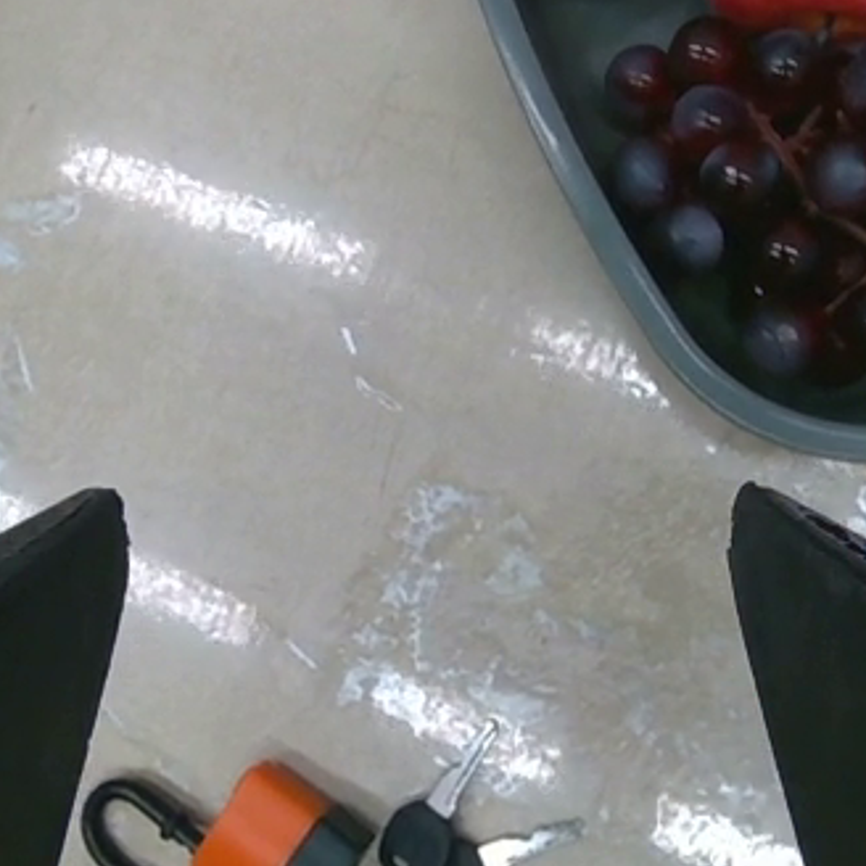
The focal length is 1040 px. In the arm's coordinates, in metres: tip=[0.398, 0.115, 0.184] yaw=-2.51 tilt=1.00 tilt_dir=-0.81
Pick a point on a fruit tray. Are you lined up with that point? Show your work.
Fruit tray: at (563, 11)
Where the gripper would land if it went straight down: (540, 505)
Offset right in the picture ≈ 0.009 m
Offset up in the picture ≈ 0.148 m
Picture right, in the arm's axes = (cos(yaw), sin(yaw)) = (cos(-2.51), sin(-2.51)) = (-0.807, -0.590)
Picture up, in the arm's axes = (-sin(yaw), cos(yaw)) = (0.590, -0.807)
Move = offset right · picture right + offset up · picture up = 0.009 · (-0.807, -0.590) + 0.148 · (0.590, -0.807) = (0.080, -0.125) m
Goal = tip + move = (0.398, 0.115) + (0.080, -0.125) = (0.478, -0.010) m
Distance to move = √(0.080² + (-0.125)²) = 0.148 m
Lined up (within 0.02 m)? 0.148 ≥ 0.02, so no
